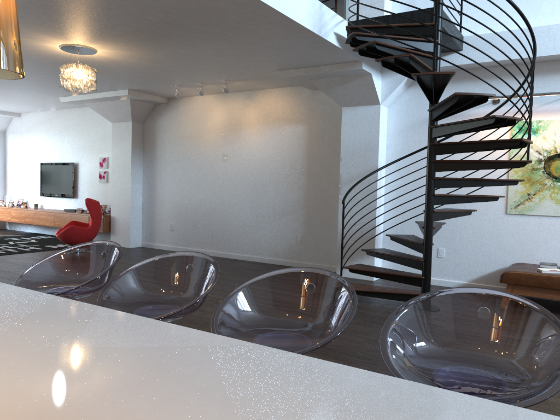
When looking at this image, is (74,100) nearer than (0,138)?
Yes

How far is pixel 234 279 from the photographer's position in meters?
6.89

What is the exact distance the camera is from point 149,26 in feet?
16.9

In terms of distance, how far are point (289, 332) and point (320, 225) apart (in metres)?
6.03

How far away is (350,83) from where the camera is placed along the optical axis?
6.85 metres

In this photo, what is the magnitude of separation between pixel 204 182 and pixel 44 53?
356cm

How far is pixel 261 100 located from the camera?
8.38 metres

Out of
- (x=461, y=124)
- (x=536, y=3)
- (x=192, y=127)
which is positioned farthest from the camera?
(x=192, y=127)

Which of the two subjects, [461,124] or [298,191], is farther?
[298,191]

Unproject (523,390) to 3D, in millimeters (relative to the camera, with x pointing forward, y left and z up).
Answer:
(1337, -670, -497)

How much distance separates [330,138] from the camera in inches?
303

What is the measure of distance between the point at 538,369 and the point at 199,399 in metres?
0.98

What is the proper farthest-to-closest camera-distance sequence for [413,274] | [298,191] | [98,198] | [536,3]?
1. [98,198]
2. [298,191]
3. [536,3]
4. [413,274]

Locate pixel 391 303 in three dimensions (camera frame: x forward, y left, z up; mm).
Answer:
(5703, -1309, -1096)

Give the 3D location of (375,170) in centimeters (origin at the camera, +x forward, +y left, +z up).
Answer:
(626, -124, 51)

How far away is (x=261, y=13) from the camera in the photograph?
184 inches

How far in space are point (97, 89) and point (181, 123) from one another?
1.60 meters

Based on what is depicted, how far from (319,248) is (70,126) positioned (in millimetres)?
6929

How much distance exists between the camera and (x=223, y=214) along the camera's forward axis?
8892 millimetres

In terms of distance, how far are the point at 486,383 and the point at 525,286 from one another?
4.65m

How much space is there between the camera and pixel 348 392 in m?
1.13

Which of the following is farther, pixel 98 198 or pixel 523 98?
pixel 98 198

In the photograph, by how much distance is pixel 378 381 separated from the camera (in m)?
1.20
